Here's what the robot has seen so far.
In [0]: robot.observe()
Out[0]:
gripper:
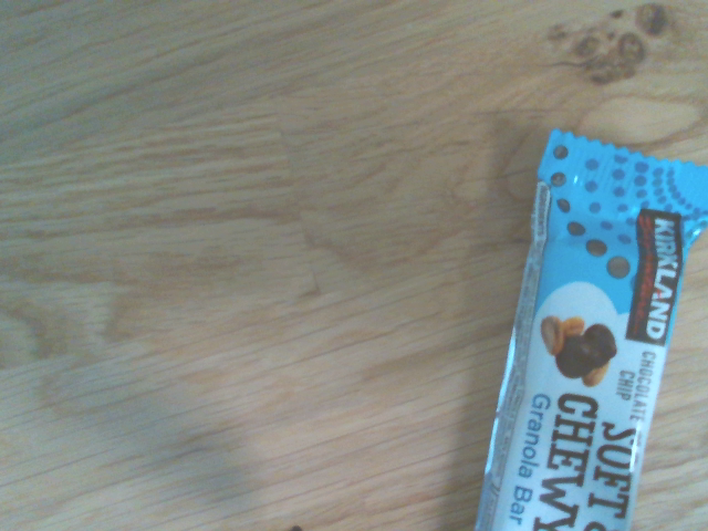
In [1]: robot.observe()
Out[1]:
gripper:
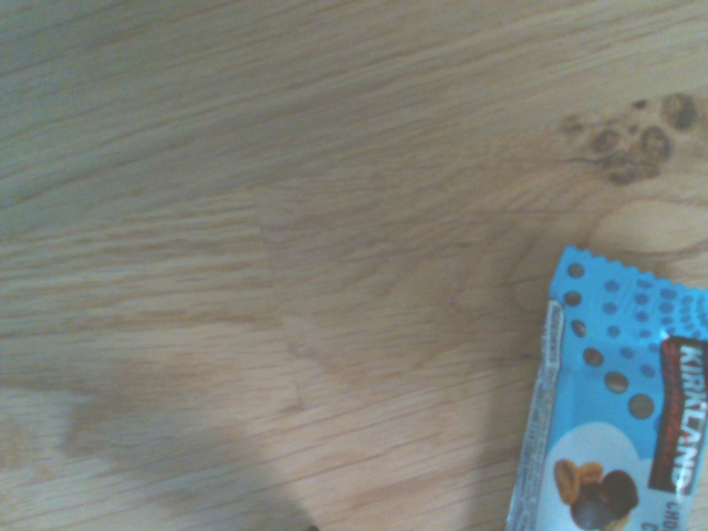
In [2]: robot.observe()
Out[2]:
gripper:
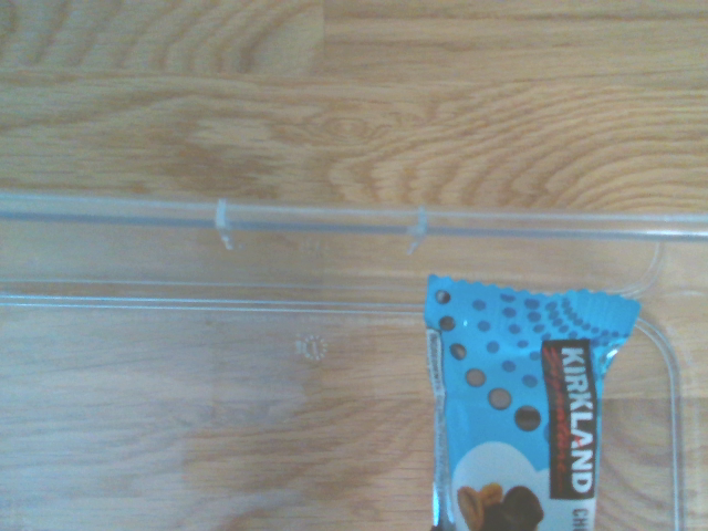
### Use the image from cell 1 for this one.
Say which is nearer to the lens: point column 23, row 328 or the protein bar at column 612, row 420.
the protein bar at column 612, row 420

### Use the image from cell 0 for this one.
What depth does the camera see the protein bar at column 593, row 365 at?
0.149 meters

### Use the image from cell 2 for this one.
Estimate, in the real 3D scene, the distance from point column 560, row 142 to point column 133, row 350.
0.146 meters

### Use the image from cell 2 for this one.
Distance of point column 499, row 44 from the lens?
0.217 meters

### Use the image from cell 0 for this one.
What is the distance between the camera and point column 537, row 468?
0.150 meters

